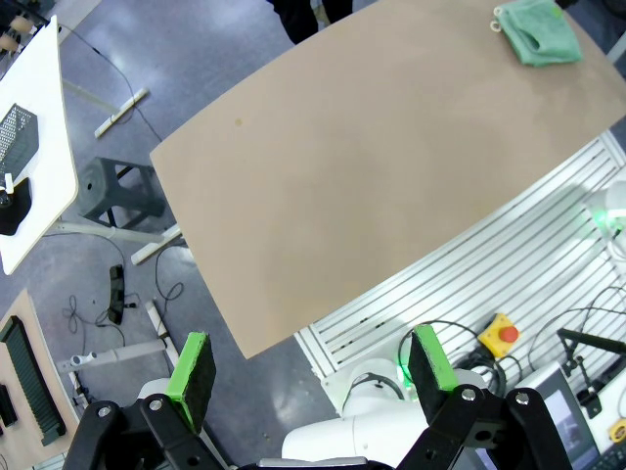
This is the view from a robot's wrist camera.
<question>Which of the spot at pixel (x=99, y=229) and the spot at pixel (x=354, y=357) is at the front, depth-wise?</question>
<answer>The spot at pixel (x=354, y=357)</answer>
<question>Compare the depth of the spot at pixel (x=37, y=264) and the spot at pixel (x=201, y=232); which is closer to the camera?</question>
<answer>The spot at pixel (x=201, y=232)</answer>
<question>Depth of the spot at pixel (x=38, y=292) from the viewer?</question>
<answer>213 cm</answer>
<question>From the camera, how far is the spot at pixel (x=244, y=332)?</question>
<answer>76 cm</answer>
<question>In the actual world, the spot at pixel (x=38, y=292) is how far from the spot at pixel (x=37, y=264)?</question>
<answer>21 cm</answer>
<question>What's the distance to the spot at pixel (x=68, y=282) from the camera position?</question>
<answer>204 cm</answer>
